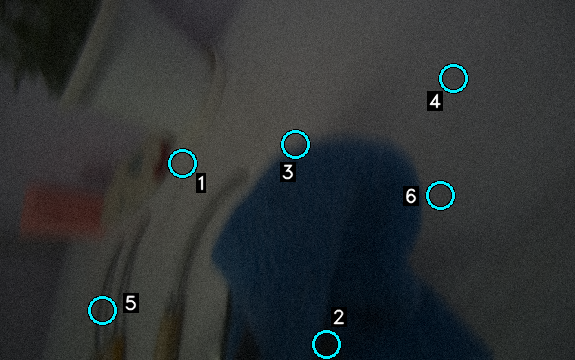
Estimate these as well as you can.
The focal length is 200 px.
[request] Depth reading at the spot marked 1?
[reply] 321 millimeters
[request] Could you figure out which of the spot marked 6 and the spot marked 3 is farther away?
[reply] The spot marked 3
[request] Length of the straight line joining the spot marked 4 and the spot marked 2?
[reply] 161 millimeters
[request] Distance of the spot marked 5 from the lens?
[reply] 354 millimeters
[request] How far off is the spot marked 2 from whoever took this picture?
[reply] 61 millimeters
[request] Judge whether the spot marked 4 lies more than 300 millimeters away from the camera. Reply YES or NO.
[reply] NO
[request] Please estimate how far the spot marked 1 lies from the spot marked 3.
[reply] 214 millimeters
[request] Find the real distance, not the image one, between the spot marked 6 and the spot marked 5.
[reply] 519 millimeters
